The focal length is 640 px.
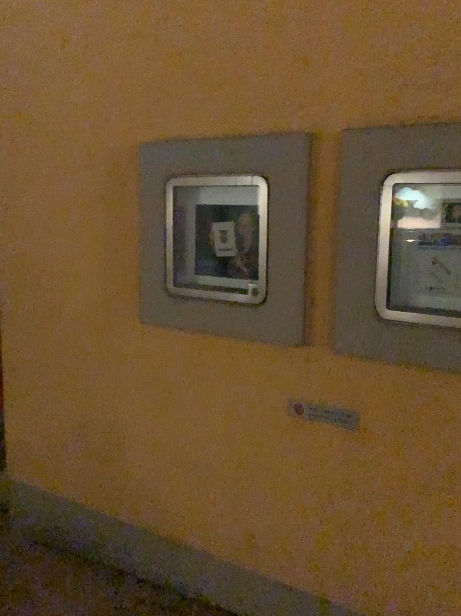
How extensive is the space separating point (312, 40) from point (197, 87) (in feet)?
1.52

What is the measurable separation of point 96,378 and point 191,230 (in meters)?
0.81

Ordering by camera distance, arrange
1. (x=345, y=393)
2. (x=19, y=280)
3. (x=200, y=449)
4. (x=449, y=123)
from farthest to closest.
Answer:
1. (x=19, y=280)
2. (x=200, y=449)
3. (x=345, y=393)
4. (x=449, y=123)

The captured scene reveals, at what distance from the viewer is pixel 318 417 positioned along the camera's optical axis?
2.17 metres

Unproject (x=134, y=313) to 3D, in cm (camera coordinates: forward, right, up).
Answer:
(255, -38, -2)

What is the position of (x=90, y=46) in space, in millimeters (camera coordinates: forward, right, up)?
(2498, -559, 1046)

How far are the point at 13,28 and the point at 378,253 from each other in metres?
1.92

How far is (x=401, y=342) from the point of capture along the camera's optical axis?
191 centimetres

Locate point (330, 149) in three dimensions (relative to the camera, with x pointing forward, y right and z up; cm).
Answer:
(201, 32, 50)

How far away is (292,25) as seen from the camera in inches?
79.5

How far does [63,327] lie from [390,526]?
1.56 m

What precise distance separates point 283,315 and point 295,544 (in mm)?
824

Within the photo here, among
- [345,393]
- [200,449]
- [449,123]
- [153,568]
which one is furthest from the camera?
[153,568]

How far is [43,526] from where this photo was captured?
3.05 m

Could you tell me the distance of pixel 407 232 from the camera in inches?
76.5

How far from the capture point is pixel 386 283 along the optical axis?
2.01 metres

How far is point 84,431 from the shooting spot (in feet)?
9.22

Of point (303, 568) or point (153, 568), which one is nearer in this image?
point (303, 568)

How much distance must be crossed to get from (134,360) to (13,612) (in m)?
1.10

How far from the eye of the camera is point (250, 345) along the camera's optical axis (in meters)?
2.27

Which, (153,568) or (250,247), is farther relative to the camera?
(153,568)

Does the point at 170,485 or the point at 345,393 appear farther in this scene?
the point at 170,485

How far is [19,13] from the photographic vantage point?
270cm
